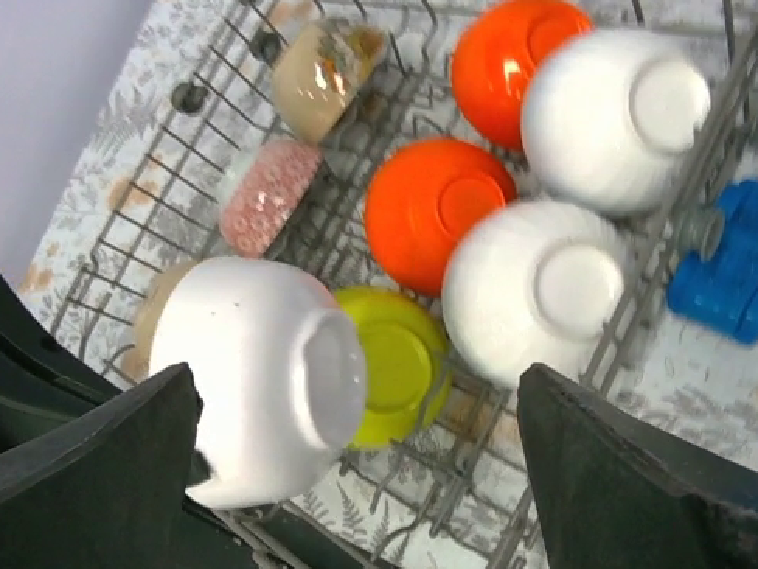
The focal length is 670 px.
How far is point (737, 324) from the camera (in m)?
0.372
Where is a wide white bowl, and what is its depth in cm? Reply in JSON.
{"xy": [538, 266], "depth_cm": 35.8}
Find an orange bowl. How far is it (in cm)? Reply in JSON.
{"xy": [533, 22], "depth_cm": 43.0}
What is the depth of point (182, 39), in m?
0.814
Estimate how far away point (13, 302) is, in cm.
27.1
